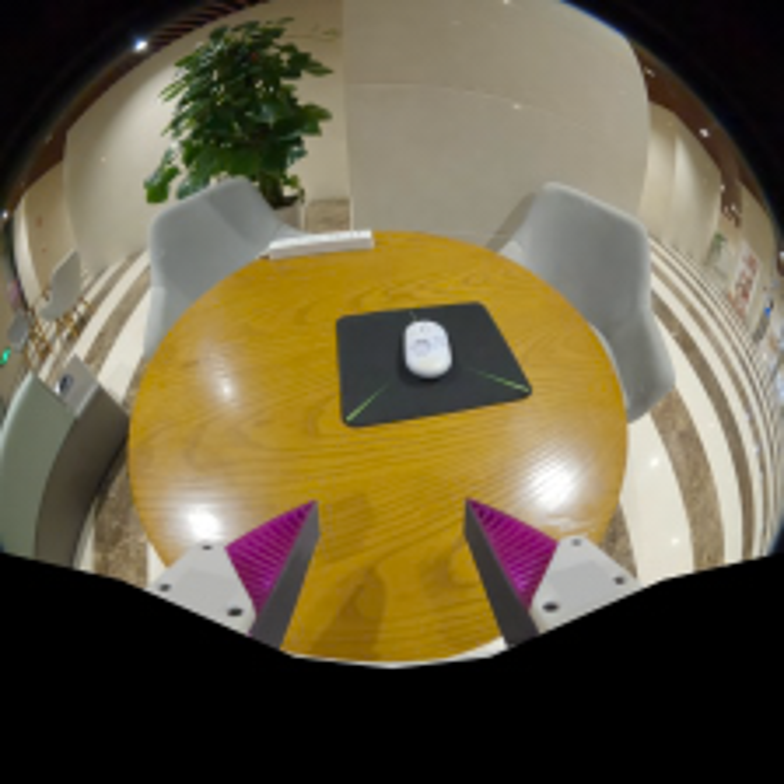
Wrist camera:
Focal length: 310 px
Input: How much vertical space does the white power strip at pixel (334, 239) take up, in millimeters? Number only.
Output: 30
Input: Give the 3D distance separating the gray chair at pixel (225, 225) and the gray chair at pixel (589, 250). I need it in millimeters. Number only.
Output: 1391
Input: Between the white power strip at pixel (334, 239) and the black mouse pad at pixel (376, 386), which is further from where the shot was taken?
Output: white power strip
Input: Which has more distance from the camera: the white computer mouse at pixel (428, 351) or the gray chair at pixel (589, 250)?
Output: gray chair
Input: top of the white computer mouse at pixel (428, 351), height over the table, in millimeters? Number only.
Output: 29
